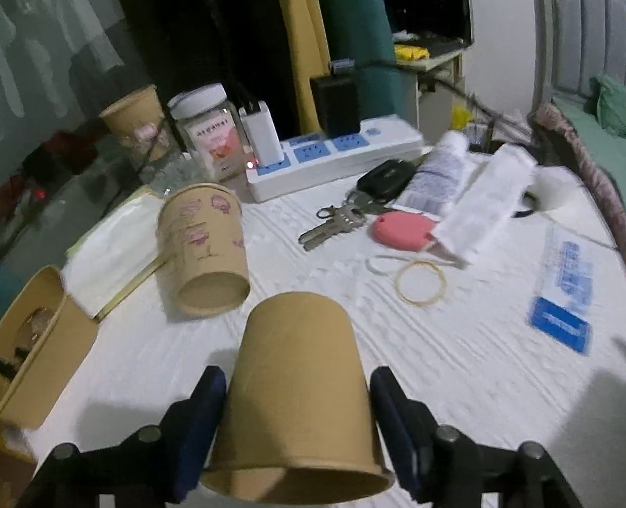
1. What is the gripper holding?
The gripper is holding an upside-down brown paper cup.
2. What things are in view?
Paper cups, jar, power strip, chargers, keys, red fob, tube, rubber band, brown container, white tablecloth
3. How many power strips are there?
There is one power strip.
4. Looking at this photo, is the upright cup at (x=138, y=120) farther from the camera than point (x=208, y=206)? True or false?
True.
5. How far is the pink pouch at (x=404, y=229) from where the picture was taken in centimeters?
23.9cm.
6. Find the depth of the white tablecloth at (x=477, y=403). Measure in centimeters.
14.8cm.
